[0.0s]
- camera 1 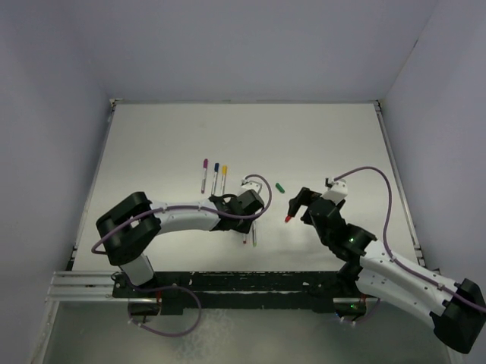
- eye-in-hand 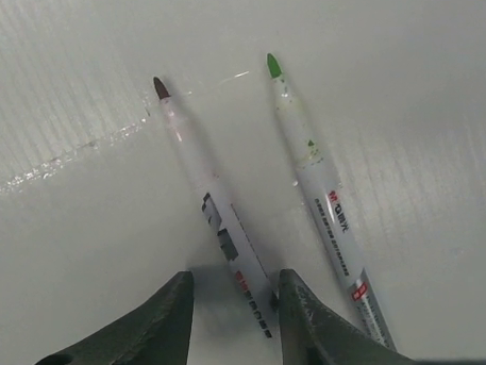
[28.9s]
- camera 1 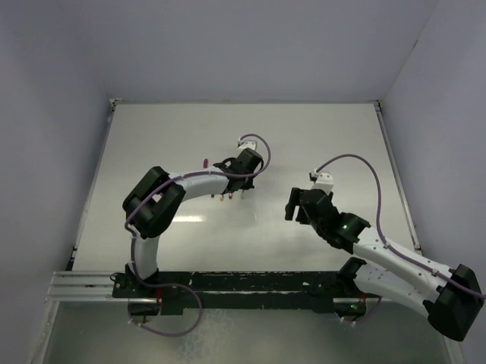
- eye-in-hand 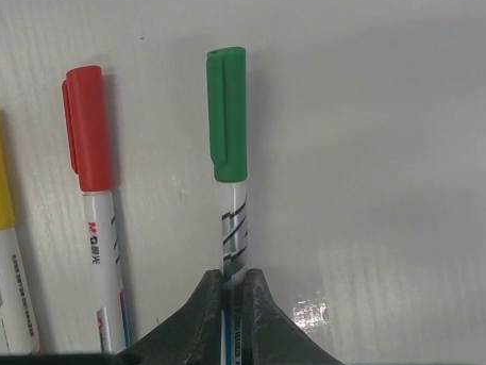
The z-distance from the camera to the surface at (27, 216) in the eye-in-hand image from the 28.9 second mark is 151 millimeters.
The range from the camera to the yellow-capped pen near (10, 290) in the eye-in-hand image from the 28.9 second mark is 145 millimeters.
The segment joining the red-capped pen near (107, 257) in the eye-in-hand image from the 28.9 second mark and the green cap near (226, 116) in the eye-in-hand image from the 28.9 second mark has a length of 67 millimeters.
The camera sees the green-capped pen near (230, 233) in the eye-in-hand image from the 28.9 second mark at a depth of 137 millimeters.
